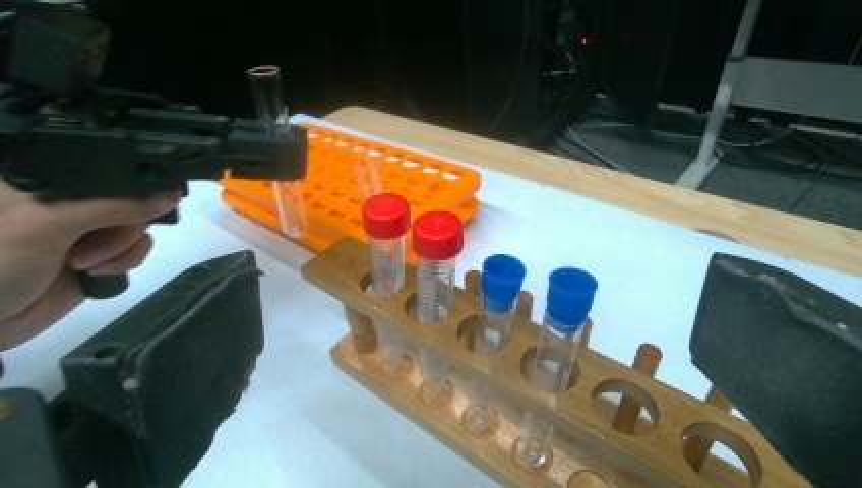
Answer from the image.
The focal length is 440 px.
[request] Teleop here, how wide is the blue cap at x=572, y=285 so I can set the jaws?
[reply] Best guess: 1.5 cm.
